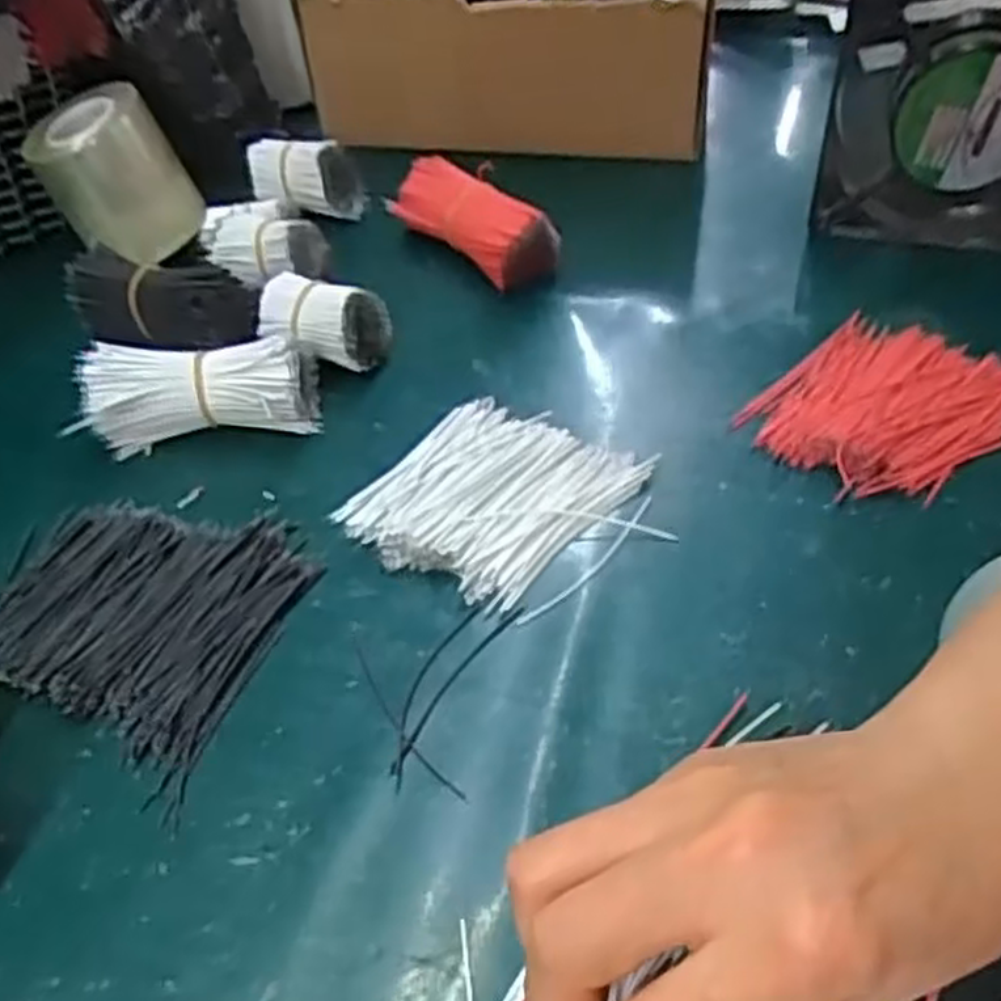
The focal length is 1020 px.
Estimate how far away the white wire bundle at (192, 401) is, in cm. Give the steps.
Opposite edges: (64, 431), (322, 421)
True size ≈ 10.7 cm
Size in pixels = √((322 - 64)² + (431 - 421)²) = 258 px
Distance = focal length × true size / size in pixels = 1020 × 10.7 / 258 = 42.3 cm
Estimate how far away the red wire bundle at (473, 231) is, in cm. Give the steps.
Opposite edges: (402, 180), (554, 271)
True size ≈ 8.7 cm
Size in pixels = √((554 - 402)² + (271 - 180)²) = 177 px
Distance = focal length × true size / size in pixels = 1020 × 8.7 / 177 = 50.1 cm
